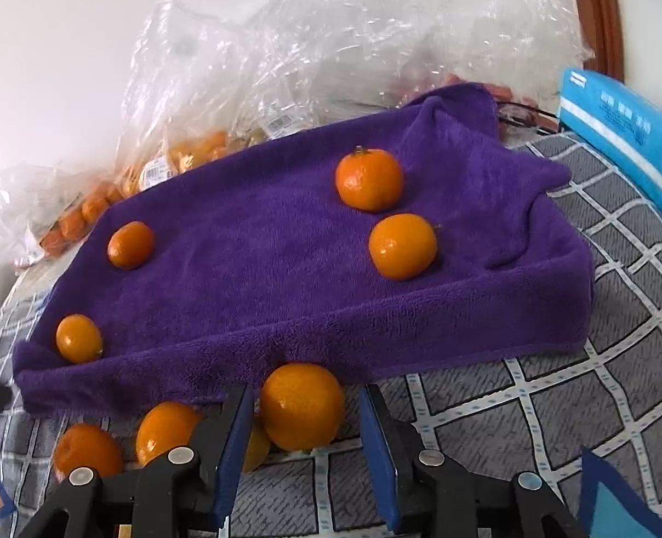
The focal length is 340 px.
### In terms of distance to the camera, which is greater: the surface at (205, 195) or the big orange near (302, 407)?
The surface at (205, 195).

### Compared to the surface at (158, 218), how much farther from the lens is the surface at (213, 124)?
6.7 centimeters.

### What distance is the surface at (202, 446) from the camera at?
7.4 centimeters.

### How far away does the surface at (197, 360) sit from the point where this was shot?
12.6 centimeters.

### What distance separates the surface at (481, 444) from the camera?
10.4 centimeters.

